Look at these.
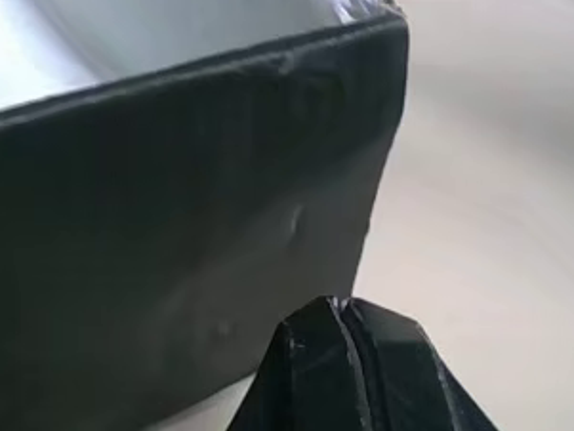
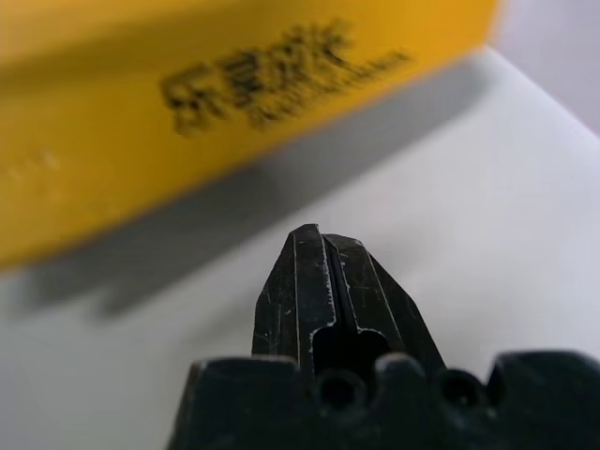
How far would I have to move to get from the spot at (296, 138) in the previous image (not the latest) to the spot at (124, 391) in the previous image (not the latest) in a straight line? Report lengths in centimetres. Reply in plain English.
Roughly 4.8 cm in a straight line.
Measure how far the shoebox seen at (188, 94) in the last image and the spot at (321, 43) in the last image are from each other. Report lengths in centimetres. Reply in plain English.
The distance is about 3.9 cm.
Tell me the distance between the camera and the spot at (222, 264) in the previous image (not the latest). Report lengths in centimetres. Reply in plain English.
Approximately 10.9 cm.
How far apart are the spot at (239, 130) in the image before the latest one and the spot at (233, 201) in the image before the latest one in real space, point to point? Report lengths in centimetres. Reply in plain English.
I get 1.1 cm.
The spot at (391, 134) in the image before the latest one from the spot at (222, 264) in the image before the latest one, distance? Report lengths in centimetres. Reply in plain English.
Approximately 3.2 cm.
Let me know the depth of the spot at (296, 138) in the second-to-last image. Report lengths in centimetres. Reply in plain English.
Looks like 10.2 cm.
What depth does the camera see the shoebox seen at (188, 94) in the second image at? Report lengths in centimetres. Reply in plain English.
It's about 8.5 cm away.
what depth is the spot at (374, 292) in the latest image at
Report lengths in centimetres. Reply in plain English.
That's 7.2 cm.
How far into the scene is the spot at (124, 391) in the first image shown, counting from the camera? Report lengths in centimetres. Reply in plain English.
Its depth is about 11.5 cm.
